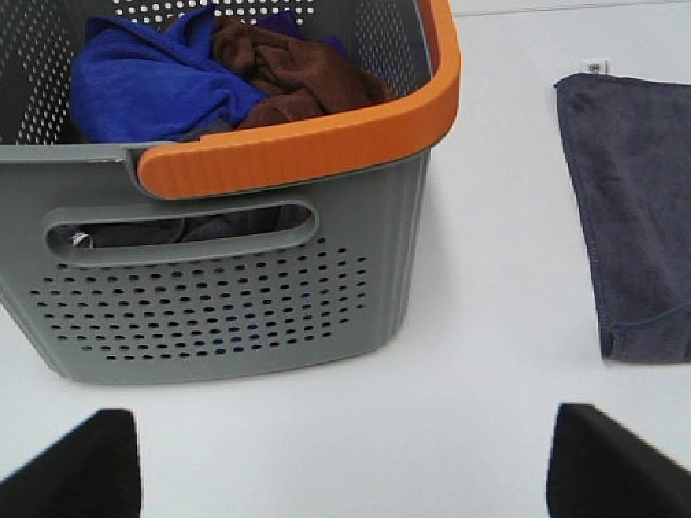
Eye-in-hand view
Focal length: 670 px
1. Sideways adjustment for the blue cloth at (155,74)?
left by 12.3 cm
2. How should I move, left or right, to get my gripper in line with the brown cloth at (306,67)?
left
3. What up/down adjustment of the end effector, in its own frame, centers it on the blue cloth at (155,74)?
up by 3.7 cm
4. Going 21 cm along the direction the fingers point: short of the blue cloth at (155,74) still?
yep
